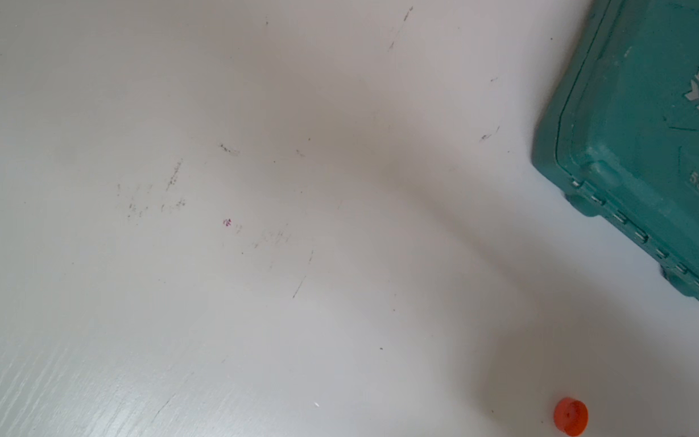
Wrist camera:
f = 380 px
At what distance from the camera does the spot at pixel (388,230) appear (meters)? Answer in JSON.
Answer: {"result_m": 0.263}
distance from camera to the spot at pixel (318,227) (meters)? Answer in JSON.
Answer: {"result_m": 0.248}
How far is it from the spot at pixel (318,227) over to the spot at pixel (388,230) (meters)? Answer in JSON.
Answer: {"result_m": 0.049}
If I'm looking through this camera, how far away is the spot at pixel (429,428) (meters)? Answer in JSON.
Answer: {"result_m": 0.262}
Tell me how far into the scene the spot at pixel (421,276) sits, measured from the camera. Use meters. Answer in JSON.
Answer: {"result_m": 0.269}
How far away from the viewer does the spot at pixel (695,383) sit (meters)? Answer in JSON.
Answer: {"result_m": 0.349}
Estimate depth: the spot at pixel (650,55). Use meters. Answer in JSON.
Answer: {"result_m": 0.276}
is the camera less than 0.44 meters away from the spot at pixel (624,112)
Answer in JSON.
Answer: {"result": true}
